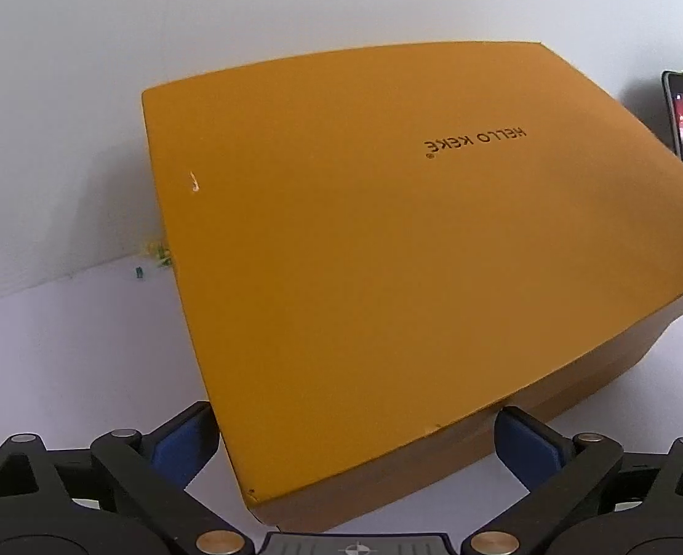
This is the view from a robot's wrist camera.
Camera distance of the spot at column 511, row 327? 14.6 centimeters.
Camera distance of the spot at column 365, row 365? 13.5 centimeters.
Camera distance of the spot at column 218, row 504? 23.4 centimeters.
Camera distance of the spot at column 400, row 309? 14.9 centimeters.
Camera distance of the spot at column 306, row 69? 23.2 centimeters.
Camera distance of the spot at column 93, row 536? 5.4 centimeters.
